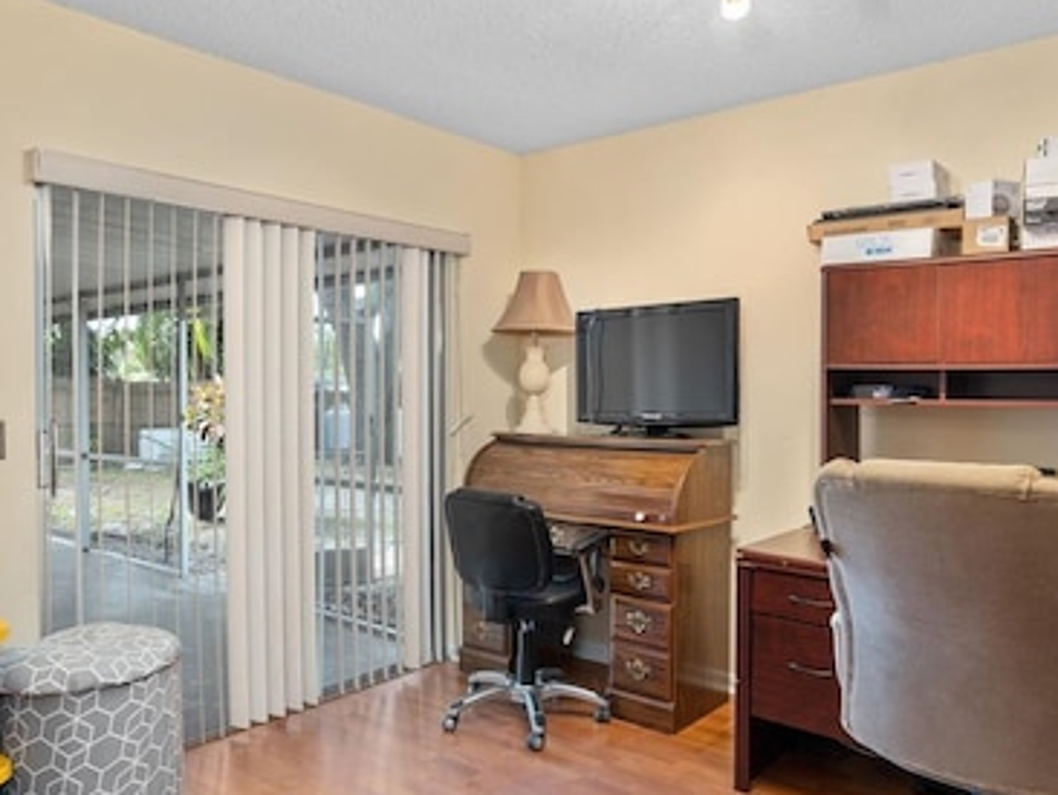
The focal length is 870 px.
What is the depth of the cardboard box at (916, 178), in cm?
296.7
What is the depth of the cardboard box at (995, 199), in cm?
281.6
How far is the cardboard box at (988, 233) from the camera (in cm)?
278.5
